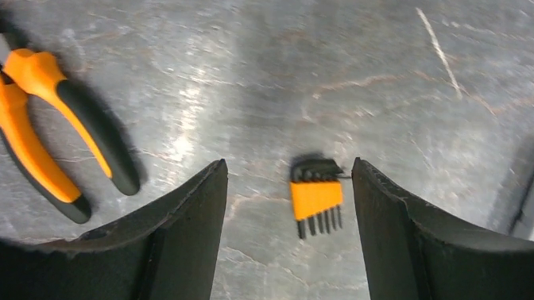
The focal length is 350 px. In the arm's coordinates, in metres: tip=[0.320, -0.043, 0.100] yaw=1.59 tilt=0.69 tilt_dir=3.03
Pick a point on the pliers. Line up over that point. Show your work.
Pliers: at (18, 73)
Going straight down, the gripper lands at: (278, 128)
Gap right in the image: about -0.146 m
Gap up in the image: about 0.040 m
Image right, in the arm's axes = (cos(yaw), sin(yaw)) = (cos(1.59), sin(1.59)) = (-0.019, 1.000)
Image up, in the arm's axes = (-sin(yaw), cos(yaw)) = (-1.000, -0.019)
Move = gap right * image right + gap up * image up = -0.146 * (-0.019, 1.000) + 0.040 * (-1.000, -0.019) = (-0.037, -0.147) m
Target = tip + move = (0.320, -0.043) + (-0.037, -0.147) = (0.283, -0.190) m
Length of the move = sqrt((-0.037)^2 + (-0.147)^2) = 0.152 m
Lined up before moving (within 0.02 m)? 0.152 >= 0.02, so no
